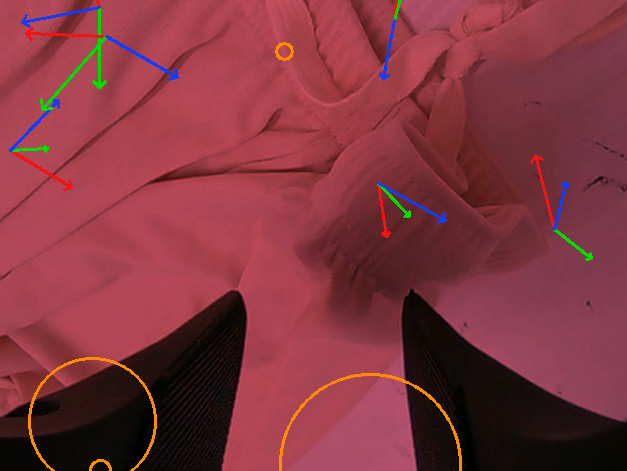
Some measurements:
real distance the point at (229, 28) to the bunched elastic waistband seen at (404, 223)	10 centimeters
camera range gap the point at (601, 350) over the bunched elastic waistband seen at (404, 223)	9 centimeters
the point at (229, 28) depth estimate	20 centimeters
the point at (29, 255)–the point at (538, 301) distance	24 centimeters
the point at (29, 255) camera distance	29 centimeters
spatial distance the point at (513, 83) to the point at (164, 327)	20 centimeters
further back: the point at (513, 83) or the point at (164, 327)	the point at (164, 327)
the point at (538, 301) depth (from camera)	23 centimeters
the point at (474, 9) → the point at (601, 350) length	15 centimeters
